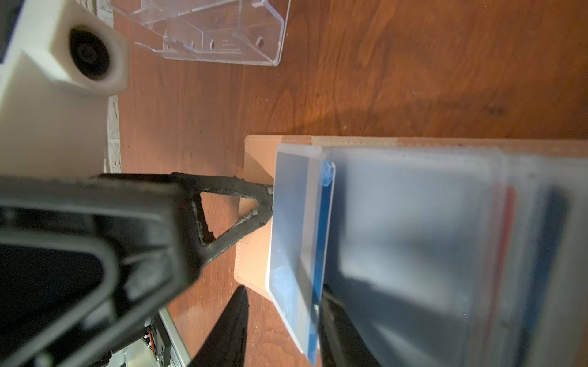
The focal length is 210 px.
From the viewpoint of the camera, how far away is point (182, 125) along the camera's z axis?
0.225m

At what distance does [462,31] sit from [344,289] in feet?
0.314

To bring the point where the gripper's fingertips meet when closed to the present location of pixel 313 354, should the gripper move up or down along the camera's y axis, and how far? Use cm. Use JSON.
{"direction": "down", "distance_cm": 2.1}

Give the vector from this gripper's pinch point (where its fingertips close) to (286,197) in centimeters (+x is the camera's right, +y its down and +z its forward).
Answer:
(0.1, -4.2, 1.2)

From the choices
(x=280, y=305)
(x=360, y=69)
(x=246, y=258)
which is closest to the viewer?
(x=360, y=69)

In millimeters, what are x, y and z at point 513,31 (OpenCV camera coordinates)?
(68, -41, 61)

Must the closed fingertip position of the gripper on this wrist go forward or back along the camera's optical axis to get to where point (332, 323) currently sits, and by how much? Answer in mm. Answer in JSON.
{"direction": "back", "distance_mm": 23}

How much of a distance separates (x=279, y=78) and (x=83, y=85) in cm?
9.0

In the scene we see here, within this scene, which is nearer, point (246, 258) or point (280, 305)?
point (280, 305)

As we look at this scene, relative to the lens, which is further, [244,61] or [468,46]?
[244,61]

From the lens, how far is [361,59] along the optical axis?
0.299ft

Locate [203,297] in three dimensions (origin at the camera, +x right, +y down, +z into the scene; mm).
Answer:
(-93, 128, 239)

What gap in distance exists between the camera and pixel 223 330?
0.235ft

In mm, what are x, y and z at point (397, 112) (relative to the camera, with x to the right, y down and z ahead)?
(46, -26, 84)

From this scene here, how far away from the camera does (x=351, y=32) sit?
9.2 cm

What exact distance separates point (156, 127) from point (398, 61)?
301 mm

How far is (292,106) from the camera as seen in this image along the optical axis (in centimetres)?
12.0

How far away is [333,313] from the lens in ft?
0.251

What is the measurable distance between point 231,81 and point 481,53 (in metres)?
0.141

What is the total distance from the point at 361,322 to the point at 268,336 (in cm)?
11.2

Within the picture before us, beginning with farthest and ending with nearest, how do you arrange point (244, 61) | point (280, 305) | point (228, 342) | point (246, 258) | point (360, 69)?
point (246, 258) > point (244, 61) > point (280, 305) > point (360, 69) > point (228, 342)

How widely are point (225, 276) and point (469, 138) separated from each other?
202 mm

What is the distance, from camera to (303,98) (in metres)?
0.114

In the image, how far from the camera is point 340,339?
0.066m

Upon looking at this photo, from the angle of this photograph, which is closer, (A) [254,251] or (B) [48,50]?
(B) [48,50]

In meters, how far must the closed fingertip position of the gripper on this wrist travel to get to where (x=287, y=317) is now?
0.021

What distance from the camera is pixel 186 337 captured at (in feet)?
0.968
